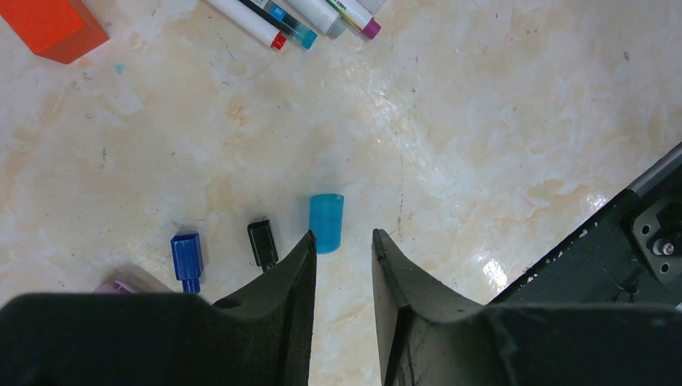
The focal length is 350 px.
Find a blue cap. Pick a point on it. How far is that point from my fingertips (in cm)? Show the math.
Where the fingertips would meet: pixel (346, 238), depth ≈ 14.9 cm
Blue cap: pixel (186, 257), depth ≈ 18.9 cm
Ahead = object depth - fingertip depth = 18.9 - 14.9 = 4.0 cm
Right of the fingertips ≈ -8.8 cm
Down from the fingertips ≈ 1.6 cm
Straight-line distance = √(ahead² + right² + down²) = √(4.0² + (-8.8)² + 1.6²) = 9.8 cm
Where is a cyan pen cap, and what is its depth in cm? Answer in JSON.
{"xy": [326, 223], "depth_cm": 20.2}
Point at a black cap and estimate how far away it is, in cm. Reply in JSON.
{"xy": [261, 241], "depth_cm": 19.7}
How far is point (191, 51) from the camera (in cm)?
18.1
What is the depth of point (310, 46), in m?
0.194
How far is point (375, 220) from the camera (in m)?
0.221
